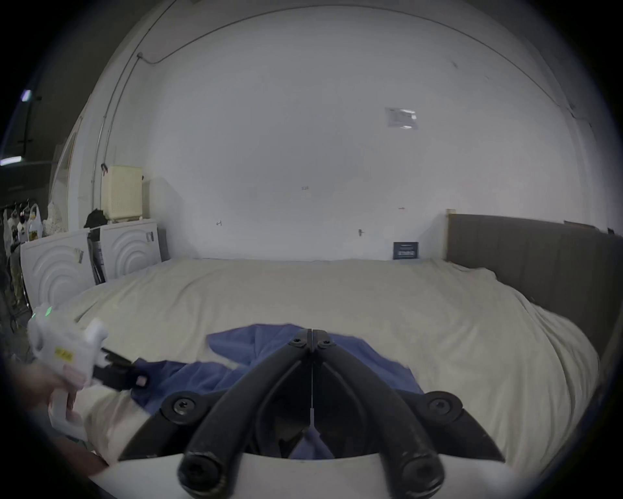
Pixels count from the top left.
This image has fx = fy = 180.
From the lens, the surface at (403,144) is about 38.0 inches away.
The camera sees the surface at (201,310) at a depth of 19.3 inches.
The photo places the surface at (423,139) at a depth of 37.0 inches.
